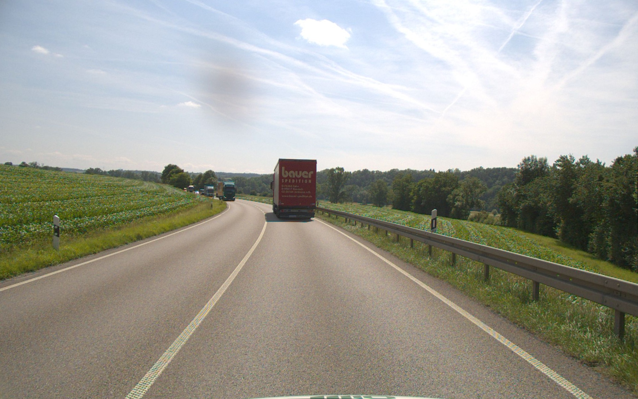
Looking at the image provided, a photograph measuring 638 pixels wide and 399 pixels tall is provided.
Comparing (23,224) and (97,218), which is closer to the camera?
(23,224)

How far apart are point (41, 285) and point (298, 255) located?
21.5ft

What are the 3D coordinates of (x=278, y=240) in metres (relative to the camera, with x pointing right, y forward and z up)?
(-1.60, 18.98, -1.49)

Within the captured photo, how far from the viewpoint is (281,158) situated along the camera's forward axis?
3522cm

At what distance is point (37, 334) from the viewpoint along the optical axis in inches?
238

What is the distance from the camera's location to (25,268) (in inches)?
411

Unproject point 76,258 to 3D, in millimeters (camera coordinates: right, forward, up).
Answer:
(-5939, 12849, -1409)

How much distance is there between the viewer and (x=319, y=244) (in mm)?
17522

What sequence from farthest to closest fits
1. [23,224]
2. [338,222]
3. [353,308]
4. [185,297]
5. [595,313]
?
[338,222], [23,224], [185,297], [353,308], [595,313]

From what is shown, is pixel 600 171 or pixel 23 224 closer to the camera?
pixel 23 224

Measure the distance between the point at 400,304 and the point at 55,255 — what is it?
8.30 meters

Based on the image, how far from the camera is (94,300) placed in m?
7.97

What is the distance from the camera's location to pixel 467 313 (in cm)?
728

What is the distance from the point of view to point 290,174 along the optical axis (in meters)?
35.3

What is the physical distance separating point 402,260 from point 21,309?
8576 mm

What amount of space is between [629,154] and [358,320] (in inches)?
1823

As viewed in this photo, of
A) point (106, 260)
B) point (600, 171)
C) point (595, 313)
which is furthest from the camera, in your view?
point (600, 171)

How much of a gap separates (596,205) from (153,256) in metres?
50.7

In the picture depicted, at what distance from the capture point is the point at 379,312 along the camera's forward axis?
7238 mm

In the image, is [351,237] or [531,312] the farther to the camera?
[351,237]

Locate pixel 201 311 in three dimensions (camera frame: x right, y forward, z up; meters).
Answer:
(-1.65, 7.22, -1.47)

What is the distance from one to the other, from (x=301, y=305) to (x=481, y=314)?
2525mm

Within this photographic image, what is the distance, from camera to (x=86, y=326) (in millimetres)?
6486
